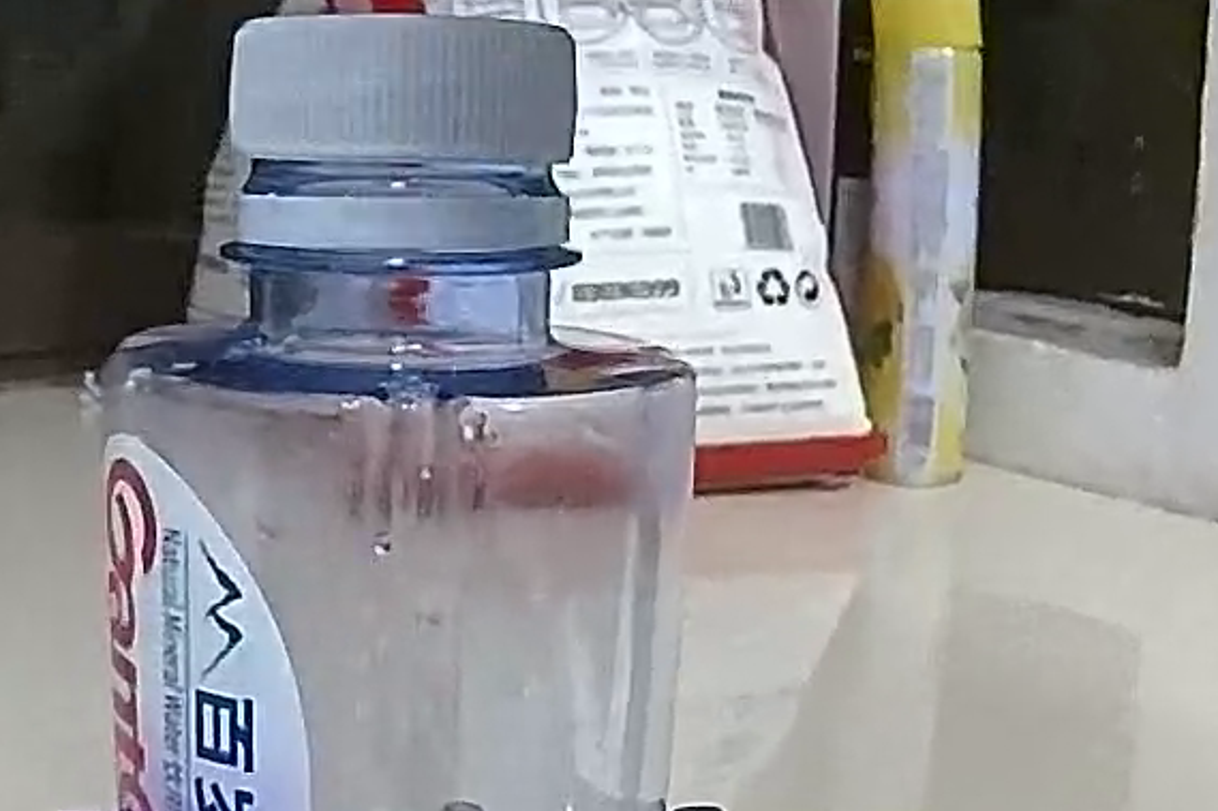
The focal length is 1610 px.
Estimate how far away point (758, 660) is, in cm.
51.3
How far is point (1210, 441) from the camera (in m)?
0.678
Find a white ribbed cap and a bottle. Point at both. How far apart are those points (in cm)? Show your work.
White ribbed cap: at (324, 86), depth ≈ 12.1 cm
Bottle: at (394, 521), depth ≈ 11.6 cm
Gap in the image plane ≈ 3.3 cm
Depth gap = 12.1 - 11.6 = 0.5 cm
Total distance = √(gap in the image plane² + depth gap²) = √(3.3² + 0.5²) = 3.3 cm
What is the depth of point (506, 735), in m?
0.124
